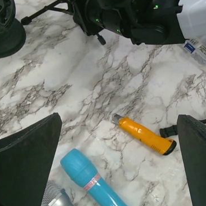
Moving forward 20 millimetres along where it's aimed, does the hand stay short of the blue microphone at (x=98, y=188)? Return JSON. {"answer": true}
how far left or right do the fingers have to go to be in line with the blue microphone at (x=98, y=188)
In millimetres, please. Return JSON. Positive means right. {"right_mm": -47}
